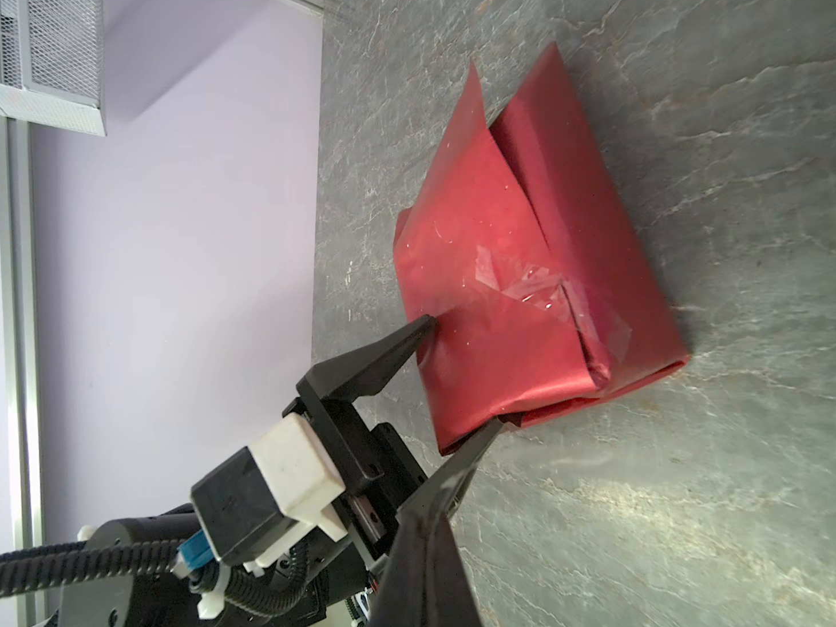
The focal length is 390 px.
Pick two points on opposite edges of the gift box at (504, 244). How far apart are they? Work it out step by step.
True size ≈ 14.7 cm
Opposite edges: (398, 280), (622, 205)
Size in the image = √((622 - 398)² + (280 - 205)²) = 236 px
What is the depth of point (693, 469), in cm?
19.6
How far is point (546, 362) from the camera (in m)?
0.17
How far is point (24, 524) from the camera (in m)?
0.53
